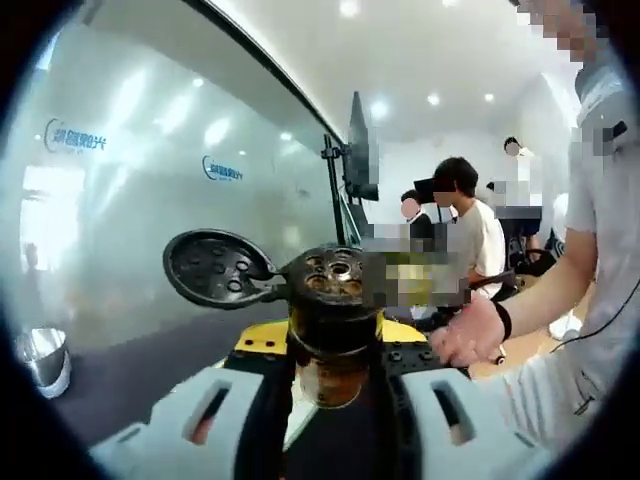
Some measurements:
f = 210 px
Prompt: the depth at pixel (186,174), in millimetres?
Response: 618

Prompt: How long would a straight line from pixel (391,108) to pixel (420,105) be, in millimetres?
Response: 404

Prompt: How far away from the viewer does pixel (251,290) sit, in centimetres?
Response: 9.3

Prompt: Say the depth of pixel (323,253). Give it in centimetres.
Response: 9.2

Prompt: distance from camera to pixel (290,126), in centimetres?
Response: 152.0

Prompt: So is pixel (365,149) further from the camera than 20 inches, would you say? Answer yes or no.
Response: yes

